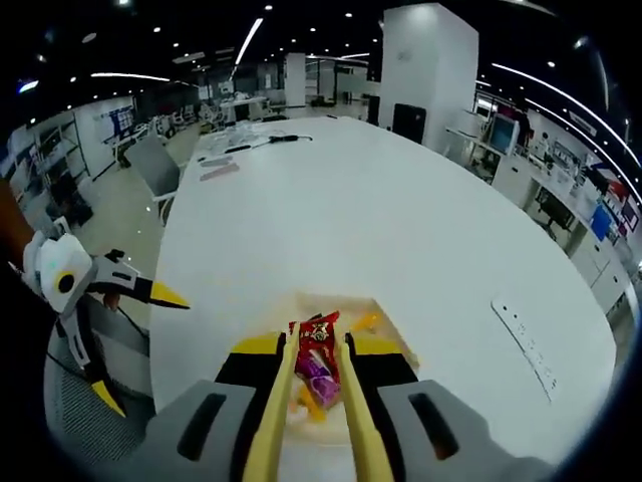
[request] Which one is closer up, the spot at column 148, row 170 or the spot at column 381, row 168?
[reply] The spot at column 381, row 168
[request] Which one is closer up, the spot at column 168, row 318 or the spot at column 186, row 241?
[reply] The spot at column 168, row 318
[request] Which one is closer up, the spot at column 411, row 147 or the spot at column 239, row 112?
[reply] The spot at column 411, row 147
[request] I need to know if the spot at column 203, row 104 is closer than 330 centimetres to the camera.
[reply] Nope
